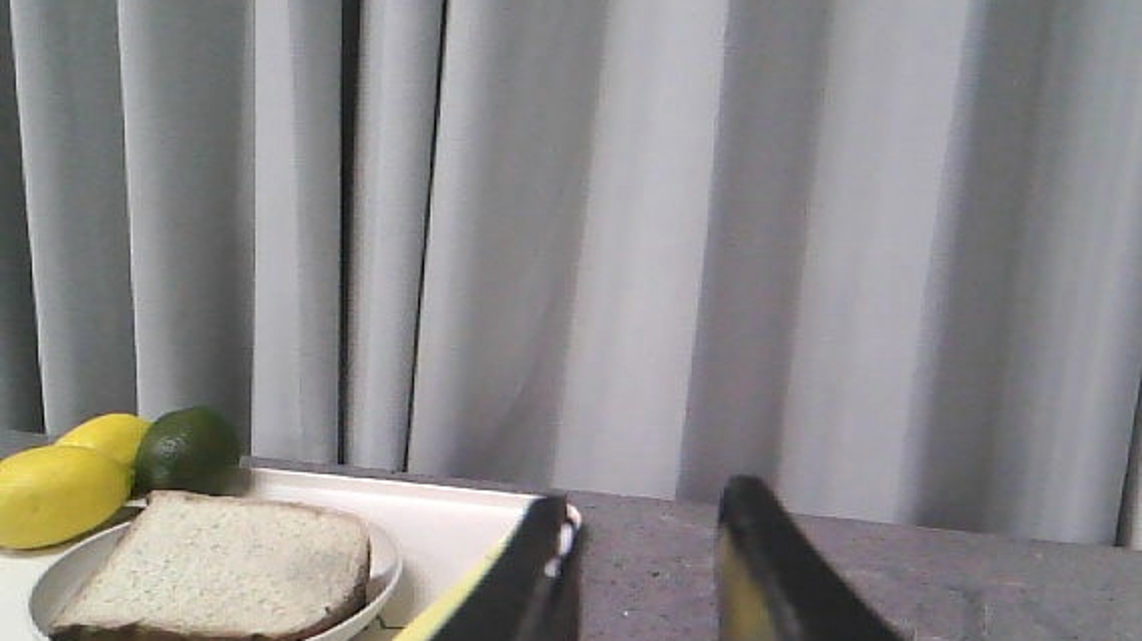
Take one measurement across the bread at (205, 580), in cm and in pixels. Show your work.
Real size ≈ 13.8 cm
Edges: (99, 570), (365, 596)
Apparent size = √((365 − 99)² + (596 − 570)²) = 267 px
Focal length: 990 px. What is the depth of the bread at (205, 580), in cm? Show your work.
Distance from the camera = focal length × real size / apparent size = 990 × 13.8 / 267 = 51.2 cm
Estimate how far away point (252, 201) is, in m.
0.81
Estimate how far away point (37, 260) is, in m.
0.81
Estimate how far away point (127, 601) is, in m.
0.51
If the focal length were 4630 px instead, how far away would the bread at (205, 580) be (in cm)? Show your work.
Distance from the camera = focal length × real size / apparent size = 4630 × 13.8 / 267 = 239.3 cm
